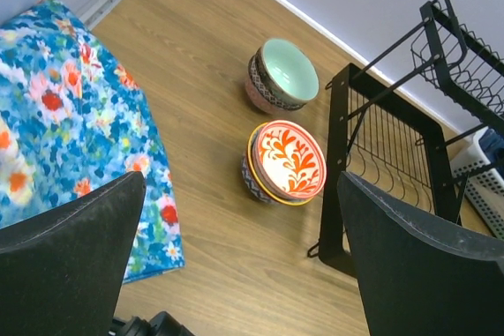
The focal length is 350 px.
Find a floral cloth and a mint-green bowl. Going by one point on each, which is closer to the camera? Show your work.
Floral cloth: pixel (61, 119), depth ≈ 36.8 cm
Mint-green bowl: pixel (294, 82), depth ≈ 58.2 cm
Compare the depths: 36.8 < 58.2
Answer: floral cloth
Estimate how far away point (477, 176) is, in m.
0.763
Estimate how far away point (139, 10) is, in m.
0.565
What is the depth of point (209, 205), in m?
0.462
